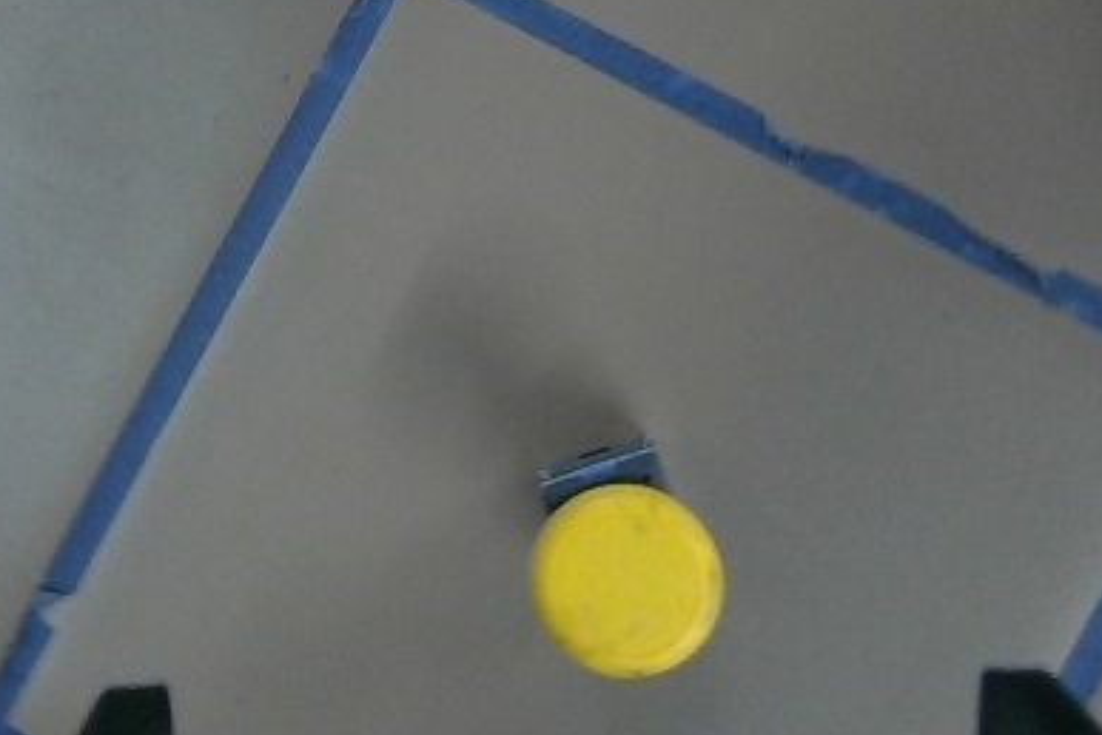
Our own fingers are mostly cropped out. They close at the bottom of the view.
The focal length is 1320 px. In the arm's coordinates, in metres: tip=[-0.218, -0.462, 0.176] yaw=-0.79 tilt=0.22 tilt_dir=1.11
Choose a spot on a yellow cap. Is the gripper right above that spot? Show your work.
Yellow cap: pixel (625, 559)
Going straight down, the gripper lands at: (571, 570)
Offset right in the image ≈ 0.011 m
Offset up in the image ≈ 0.002 m
Image right, in the arm's axes = (cos(yaw), sin(yaw)) = (cos(-0.79), sin(-0.79)) = (0.704, -0.710)
Image up, in the arm's axes = (-sin(yaw), cos(yaw)) = (0.710, 0.704)
Move = offset right × image right + offset up × image up = 0.011 × (0.704, -0.710) + 0.002 × (0.710, 0.704) = (0.009, -0.006) m
Target = tip + move = (-0.218, -0.462) + (0.009, -0.006) = (-0.209, -0.468) m
Distance to move = √(0.009² + (-0.006)²) = 0.011 m
Lined up (within 0.02 m)? 0.011 < 0.02, so yes
